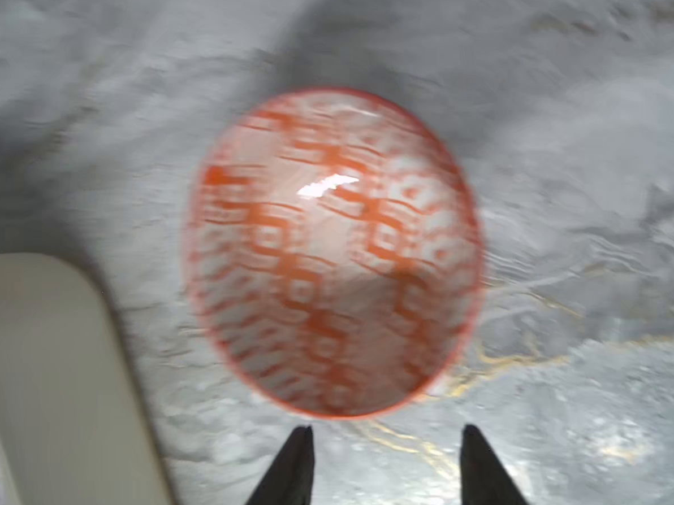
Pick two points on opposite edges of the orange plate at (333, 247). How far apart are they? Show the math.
Actual size ≈ 12.0 cm
Edges: (295, 92), (368, 416)
Size in the image = sqrt((368 - 295)^2 + (416 - 92)^2) = 332 px
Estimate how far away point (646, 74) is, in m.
0.17
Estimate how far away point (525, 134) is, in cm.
18.0
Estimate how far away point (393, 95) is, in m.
0.19
